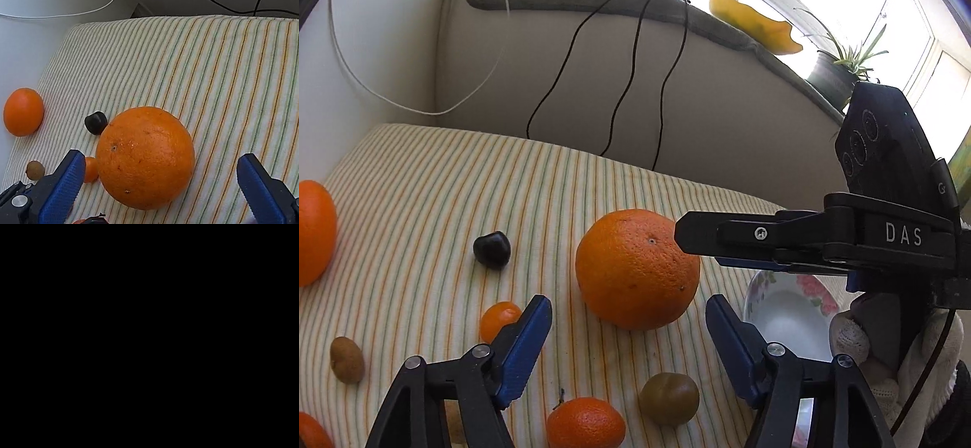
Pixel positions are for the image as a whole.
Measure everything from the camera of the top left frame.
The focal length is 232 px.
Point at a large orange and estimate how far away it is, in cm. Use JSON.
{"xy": [145, 157], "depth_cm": 13.1}
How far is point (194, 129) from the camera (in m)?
0.181
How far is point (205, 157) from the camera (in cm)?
16.5
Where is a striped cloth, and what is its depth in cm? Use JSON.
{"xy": [289, 89], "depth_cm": 14.8}
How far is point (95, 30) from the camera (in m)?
0.333
